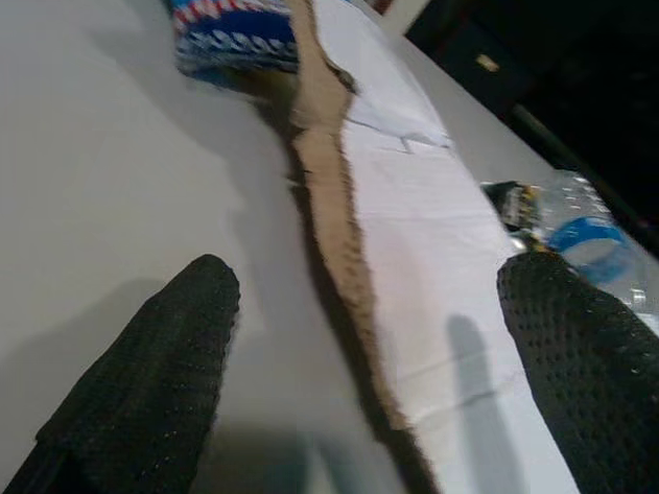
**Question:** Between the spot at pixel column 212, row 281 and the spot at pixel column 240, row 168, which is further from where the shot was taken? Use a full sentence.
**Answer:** In this photo, of the spot at pixel column 240, row 168 and the spot at pixel column 212, row 281, the more distant one is the spot at pixel column 240, row 168.

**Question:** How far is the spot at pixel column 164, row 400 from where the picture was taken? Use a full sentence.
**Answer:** Looking through the camera, the spot at pixel column 164, row 400 is about 6.3 cm away.

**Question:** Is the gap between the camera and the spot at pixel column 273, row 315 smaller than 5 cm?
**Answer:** nope

